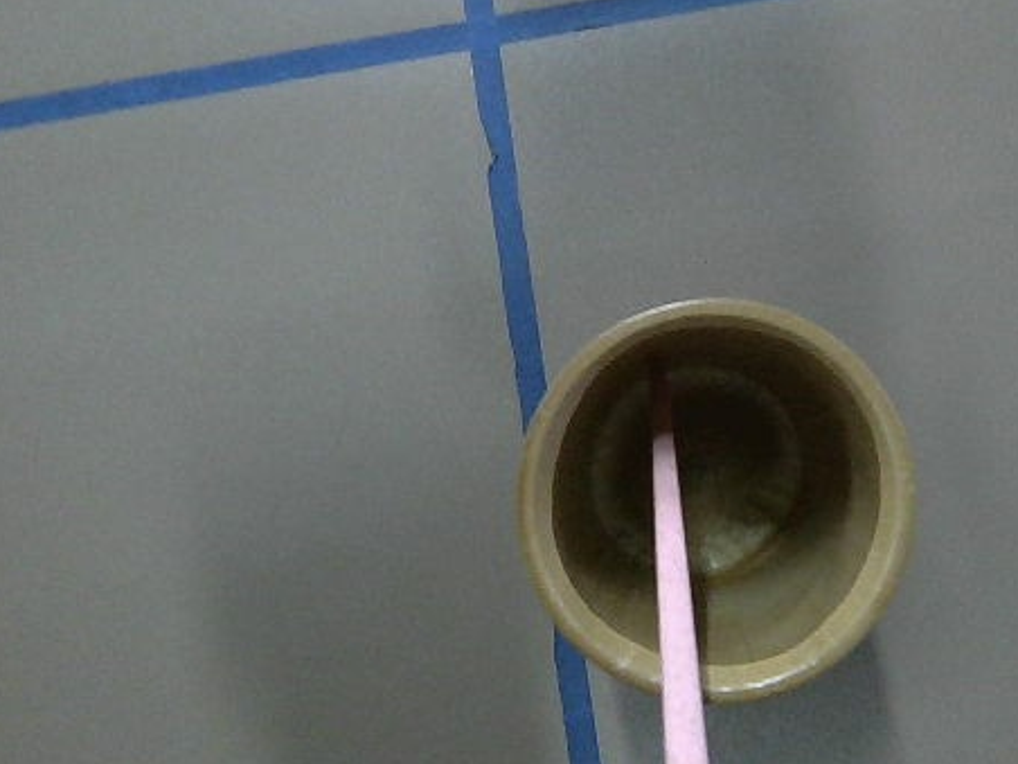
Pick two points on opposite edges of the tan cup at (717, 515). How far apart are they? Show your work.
True span ~ 8.7 cm
Opposite edges: (717, 300), (717, 699)
Span in the image = 699 - 300 = 399 px
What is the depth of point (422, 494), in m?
0.345
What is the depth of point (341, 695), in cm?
34.4
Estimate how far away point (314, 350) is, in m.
0.350
